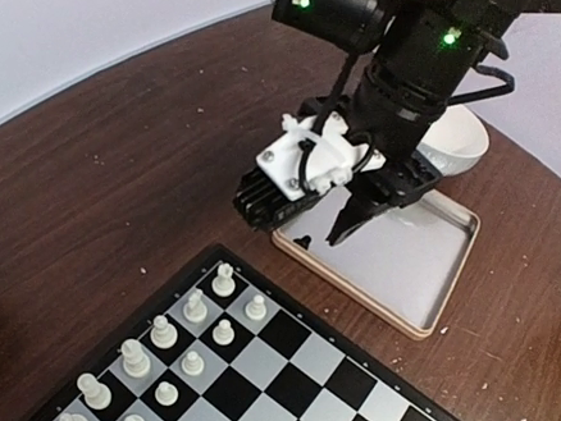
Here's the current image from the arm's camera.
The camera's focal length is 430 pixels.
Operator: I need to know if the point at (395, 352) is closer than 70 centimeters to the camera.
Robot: Yes.
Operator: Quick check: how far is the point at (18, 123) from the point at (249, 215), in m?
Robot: 0.371 meters.
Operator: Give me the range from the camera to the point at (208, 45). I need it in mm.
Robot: 602 millimeters.
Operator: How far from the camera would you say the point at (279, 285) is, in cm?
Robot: 36.6 centimeters.
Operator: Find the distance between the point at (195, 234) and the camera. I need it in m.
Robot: 0.385 meters.
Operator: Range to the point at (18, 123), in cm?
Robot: 44.8 centimeters.
